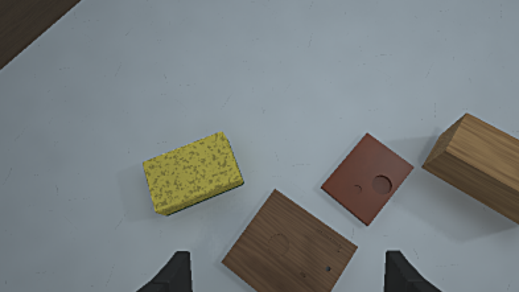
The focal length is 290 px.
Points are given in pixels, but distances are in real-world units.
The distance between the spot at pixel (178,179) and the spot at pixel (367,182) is 24.9 cm.
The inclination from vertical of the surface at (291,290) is 90°.
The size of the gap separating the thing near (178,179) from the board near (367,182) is 10.6 cm.
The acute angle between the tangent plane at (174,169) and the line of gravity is 90°.
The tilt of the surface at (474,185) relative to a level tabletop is 90°.
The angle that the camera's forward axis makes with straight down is 22°.
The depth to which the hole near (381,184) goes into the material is 0.8 cm.
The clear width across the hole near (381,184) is 2.6 cm.
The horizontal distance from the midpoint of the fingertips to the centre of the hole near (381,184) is 15.1 cm.
